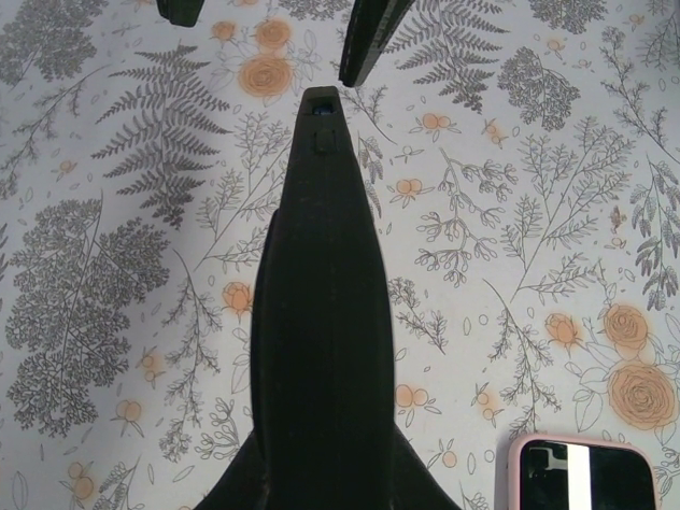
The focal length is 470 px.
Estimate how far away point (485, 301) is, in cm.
29.3
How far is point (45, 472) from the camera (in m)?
0.266
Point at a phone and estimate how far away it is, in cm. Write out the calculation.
Pixel: (576, 476)
Endpoints: (509, 475), (652, 475)
Size in pixels = 652 - 509 = 143 px
Actual size ≈ 7.7 cm
Distance from the camera = focal length × actual size / size in pixels = 470 × 7.7 / 143 = 25.3 cm
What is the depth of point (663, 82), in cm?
34.4
